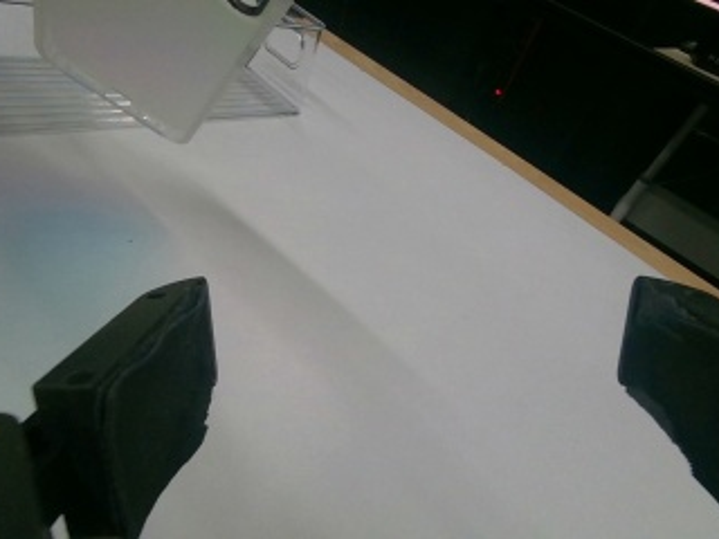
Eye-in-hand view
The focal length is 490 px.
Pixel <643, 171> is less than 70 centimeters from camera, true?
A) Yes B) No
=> B
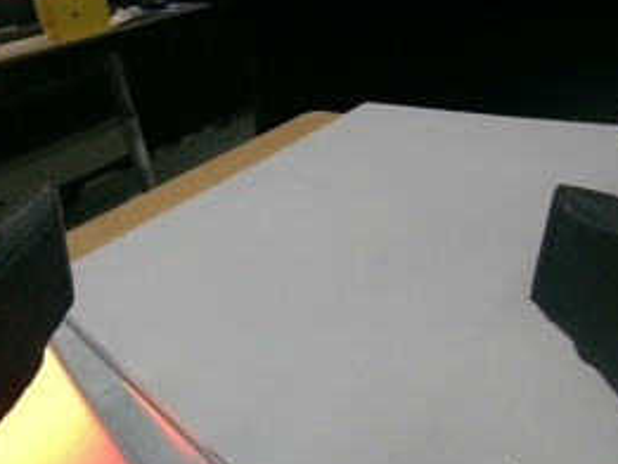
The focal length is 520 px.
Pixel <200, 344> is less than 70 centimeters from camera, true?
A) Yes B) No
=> A
